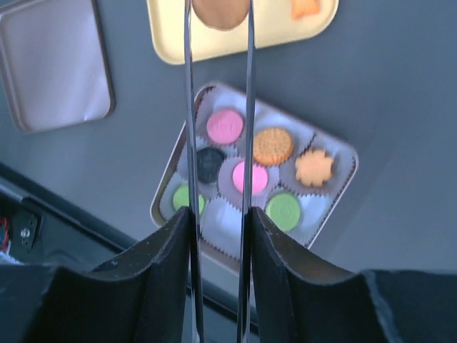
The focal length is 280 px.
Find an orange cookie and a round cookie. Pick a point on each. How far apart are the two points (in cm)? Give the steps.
Orange cookie: pixel (273, 143), depth ~ 31.6 cm
Round cookie: pixel (283, 210), depth ~ 33.0 cm
Offset across the image ~ 7.9 cm
Depth offset = 33.0 - 31.6 = 1.4 cm
Straight-line distance = sqrt(offset across the image**2 + depth offset**2) = sqrt(7.9**2 + 1.4**2) = 8.0 cm
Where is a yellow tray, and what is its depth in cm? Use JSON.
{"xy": [276, 28], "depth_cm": 32.1}
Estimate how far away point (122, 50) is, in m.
0.38
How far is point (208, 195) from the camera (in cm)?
35.0
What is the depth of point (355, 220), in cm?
33.3
